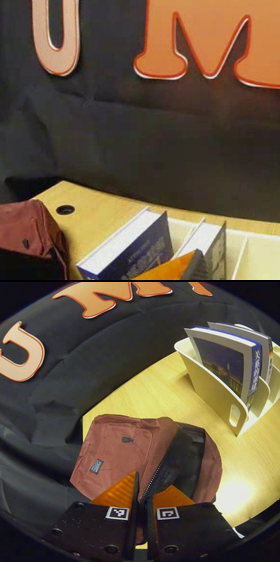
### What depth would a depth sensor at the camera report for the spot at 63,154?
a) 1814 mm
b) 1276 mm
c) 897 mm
c) 897 mm

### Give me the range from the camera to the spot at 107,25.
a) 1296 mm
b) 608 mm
b) 608 mm

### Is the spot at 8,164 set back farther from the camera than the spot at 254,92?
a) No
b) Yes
b) Yes

